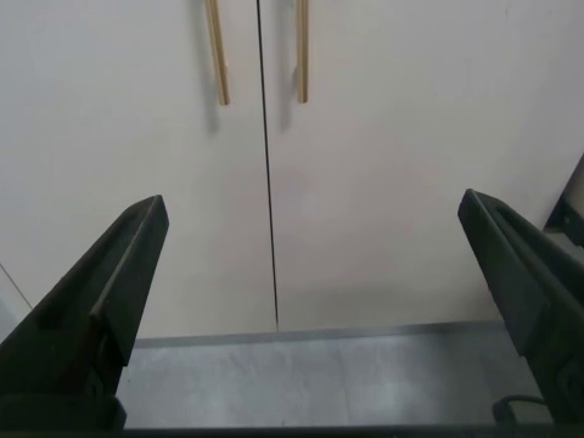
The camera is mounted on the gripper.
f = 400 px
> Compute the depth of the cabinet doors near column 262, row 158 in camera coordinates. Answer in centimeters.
42.6 centimeters
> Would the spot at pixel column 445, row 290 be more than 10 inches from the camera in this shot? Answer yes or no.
Yes
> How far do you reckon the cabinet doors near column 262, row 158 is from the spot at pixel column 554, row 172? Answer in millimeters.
347 millimeters
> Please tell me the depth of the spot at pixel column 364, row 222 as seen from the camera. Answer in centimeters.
49.9 centimeters
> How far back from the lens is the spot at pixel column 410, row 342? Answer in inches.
29.6 inches
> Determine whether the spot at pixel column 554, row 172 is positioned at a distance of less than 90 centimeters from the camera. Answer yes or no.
Yes
